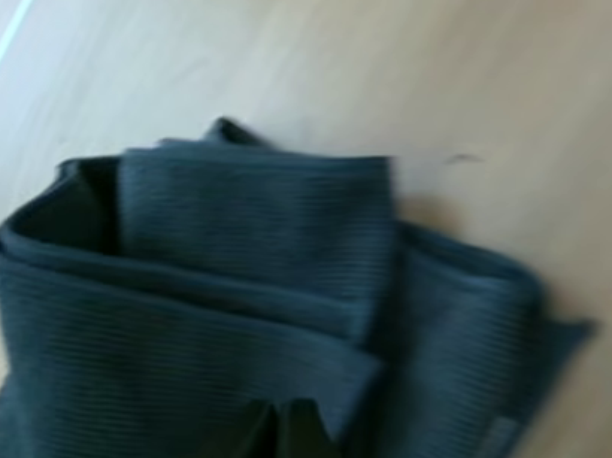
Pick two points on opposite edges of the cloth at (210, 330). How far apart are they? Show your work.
Physical size ≈ 18.3 cm
Endpoints: (2, 325), (578, 340)
Size in the image = √((578 − 2)² + (340 − 325)²) = 576 px
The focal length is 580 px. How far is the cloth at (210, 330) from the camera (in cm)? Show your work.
Distance from the camera = focal length × physical size ÷ size in the image = 580 × 18.3 ÷ 576 = 18.4 cm
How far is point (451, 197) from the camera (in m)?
0.22
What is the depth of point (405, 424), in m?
0.19
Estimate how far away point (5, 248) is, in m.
0.18
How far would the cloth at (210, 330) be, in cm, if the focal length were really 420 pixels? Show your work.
Distance from the camera = focal length × physical size ÷ size in the image = 420 × 18.3 ÷ 576 = 13.3 cm
